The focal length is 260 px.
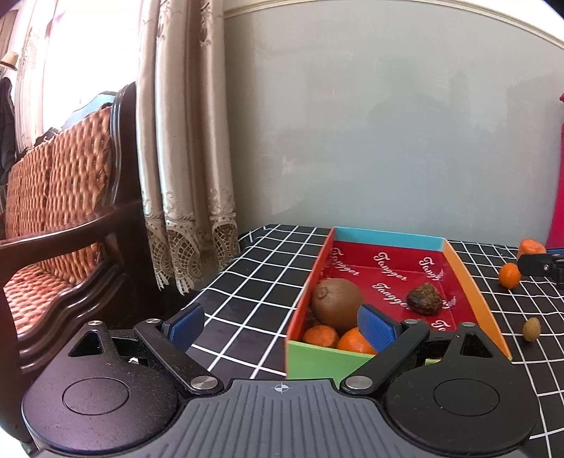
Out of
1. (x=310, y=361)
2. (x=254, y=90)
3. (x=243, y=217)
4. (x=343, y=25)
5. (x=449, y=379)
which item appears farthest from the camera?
(x=243, y=217)

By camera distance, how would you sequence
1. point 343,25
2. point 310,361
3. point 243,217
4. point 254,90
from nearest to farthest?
point 310,361, point 343,25, point 254,90, point 243,217

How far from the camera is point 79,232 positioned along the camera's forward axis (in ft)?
1.303

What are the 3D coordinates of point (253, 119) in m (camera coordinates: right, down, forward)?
(-0.063, -0.279, 0.543)

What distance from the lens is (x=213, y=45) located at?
42.0 cm

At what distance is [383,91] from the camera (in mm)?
434

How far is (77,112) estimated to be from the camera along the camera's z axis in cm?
62.3

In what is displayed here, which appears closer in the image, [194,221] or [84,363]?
[84,363]

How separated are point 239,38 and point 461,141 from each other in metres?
0.541

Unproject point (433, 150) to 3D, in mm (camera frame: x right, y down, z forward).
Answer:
(302, -187, 442)

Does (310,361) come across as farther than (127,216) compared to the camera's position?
No

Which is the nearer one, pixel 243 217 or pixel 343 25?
pixel 343 25

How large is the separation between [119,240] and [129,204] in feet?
0.287

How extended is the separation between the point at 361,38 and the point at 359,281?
0.480 meters

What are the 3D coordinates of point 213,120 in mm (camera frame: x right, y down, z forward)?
(-141, -254, 487)

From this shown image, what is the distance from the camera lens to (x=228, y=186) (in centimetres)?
55.4

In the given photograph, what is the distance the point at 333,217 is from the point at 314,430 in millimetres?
537

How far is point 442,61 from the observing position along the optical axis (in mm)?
362

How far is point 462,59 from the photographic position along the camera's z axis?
34.2 cm

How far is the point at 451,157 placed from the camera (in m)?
0.433

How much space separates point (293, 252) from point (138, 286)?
1.402ft

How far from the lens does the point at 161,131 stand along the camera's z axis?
1.446ft

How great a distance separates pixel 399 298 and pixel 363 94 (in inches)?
15.77
